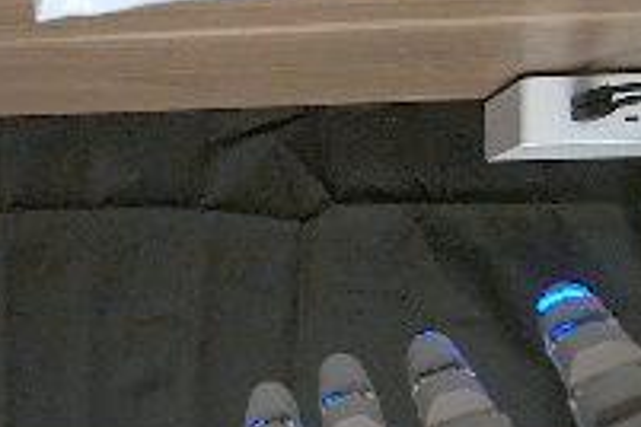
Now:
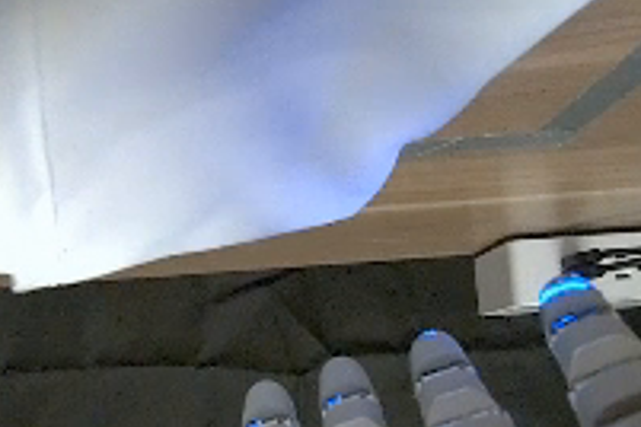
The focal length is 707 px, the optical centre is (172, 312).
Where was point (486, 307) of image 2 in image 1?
[492, 153]
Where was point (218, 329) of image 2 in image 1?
[224, 174]
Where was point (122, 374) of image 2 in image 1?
[128, 215]
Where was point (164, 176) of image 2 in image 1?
out of view
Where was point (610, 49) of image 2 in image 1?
out of view
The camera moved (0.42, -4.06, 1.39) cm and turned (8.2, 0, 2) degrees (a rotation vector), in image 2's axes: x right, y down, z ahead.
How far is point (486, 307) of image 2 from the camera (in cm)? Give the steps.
Same point in image 1: (492, 153)
Lens distortion: small, but non-square pixels can throw off triangulation
Estimated depth ≈ 55.4 cm
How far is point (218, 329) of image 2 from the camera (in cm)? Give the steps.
Same point in image 1: (224, 174)
Lens distortion: small, but non-square pixels can throw off triangulation
Estimated depth ≈ 66.0 cm
